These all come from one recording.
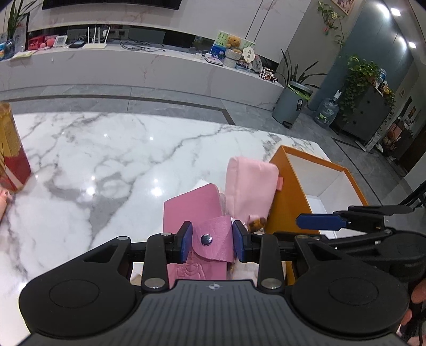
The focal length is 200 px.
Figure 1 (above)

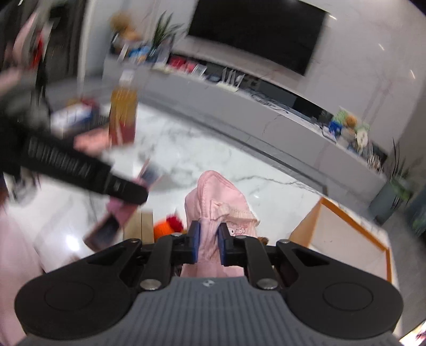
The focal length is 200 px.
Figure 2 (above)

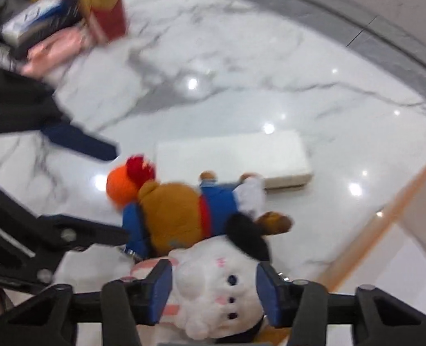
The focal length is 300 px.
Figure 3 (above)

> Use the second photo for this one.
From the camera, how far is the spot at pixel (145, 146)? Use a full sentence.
The depth of the spot at pixel (145, 146) is 500 millimetres.
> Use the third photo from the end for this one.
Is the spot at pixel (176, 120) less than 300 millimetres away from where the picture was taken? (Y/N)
N
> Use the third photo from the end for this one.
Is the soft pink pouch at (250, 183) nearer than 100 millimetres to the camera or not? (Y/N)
N
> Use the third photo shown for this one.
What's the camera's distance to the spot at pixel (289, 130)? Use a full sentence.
The distance between the lens and the spot at pixel (289, 130) is 314 millimetres.
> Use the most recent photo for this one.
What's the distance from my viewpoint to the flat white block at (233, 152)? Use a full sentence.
Seen from the camera, the flat white block at (233, 152) lies at a depth of 297 millimetres.
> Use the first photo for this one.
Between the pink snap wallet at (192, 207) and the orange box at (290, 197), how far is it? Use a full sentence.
The estimated distance from the pink snap wallet at (192, 207) to the orange box at (290, 197) is 187 millimetres.
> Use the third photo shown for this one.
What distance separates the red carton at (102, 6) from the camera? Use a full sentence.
From where the picture was taken, the red carton at (102, 6) is about 375 millimetres away.
